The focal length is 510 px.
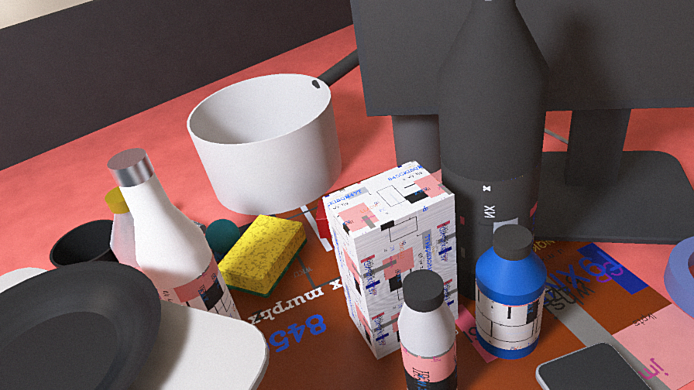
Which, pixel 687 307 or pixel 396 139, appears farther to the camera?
pixel 396 139

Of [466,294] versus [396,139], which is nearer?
[466,294]

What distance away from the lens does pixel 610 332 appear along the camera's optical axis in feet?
1.536

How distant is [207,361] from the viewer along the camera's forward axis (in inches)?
13.11

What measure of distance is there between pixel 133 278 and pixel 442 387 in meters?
0.257

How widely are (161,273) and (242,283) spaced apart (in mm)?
150

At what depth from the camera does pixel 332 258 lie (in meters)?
0.601

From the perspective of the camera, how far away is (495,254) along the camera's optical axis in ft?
1.366

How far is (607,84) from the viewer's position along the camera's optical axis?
52.6 centimetres

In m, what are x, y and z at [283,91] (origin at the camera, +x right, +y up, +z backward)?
(-0.099, 0.160, -0.784)

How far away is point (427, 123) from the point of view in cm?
65.5

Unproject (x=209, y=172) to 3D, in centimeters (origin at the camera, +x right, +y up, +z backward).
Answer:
(-18.6, 3.1, -68.4)

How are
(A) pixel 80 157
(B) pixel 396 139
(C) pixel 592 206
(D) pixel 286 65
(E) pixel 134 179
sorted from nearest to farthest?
(E) pixel 134 179 → (C) pixel 592 206 → (B) pixel 396 139 → (A) pixel 80 157 → (D) pixel 286 65

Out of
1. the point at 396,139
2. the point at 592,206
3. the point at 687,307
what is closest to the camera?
the point at 687,307

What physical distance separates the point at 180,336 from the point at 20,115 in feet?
2.461

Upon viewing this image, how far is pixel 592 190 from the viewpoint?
611 mm

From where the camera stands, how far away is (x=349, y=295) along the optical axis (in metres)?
0.488

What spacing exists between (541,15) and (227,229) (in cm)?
41.9

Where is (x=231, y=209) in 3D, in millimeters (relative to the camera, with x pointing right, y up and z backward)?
(-161, -20, -706)

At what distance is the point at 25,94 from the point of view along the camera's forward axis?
88.5 centimetres

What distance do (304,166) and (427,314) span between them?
1.111 feet

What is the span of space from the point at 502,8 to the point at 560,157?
364 millimetres

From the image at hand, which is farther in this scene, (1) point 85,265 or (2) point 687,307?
(2) point 687,307
